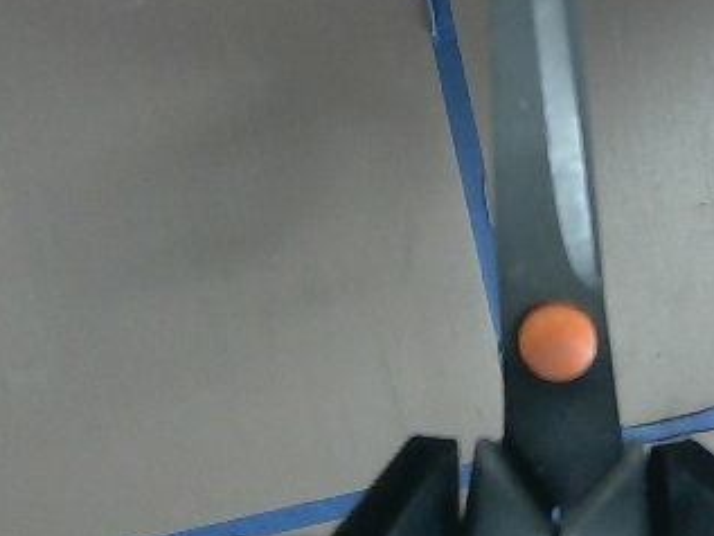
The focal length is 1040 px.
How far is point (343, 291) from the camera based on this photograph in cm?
41.2

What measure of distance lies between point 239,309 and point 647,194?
0.17m

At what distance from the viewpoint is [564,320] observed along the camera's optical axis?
13.5cm

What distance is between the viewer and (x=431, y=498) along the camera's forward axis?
0.13 metres

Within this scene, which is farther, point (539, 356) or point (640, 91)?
point (640, 91)

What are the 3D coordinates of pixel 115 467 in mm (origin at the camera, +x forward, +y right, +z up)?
(431, -94, -78)

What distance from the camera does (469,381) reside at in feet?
1.38

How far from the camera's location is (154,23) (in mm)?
391

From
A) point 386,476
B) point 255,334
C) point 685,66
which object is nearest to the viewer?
point 386,476

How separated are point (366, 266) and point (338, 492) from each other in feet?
0.31

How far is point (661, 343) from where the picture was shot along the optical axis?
0.41 meters

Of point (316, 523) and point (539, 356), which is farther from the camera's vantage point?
point (316, 523)

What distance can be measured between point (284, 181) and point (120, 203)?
0.205 ft

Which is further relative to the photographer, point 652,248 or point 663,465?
point 652,248

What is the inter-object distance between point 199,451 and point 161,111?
135 millimetres

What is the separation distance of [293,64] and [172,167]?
0.199 feet

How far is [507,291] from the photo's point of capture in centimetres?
14.0

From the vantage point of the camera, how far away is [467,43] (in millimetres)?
389

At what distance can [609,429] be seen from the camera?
0.445 ft

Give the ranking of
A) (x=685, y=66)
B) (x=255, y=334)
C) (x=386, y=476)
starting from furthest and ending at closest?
1. (x=255, y=334)
2. (x=685, y=66)
3. (x=386, y=476)

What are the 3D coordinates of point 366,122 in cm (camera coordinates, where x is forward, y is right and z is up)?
(39.7, 0.3, 5.6)

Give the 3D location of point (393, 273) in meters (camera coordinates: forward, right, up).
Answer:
(0.410, 0.014, -0.002)

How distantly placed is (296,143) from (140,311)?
0.09m
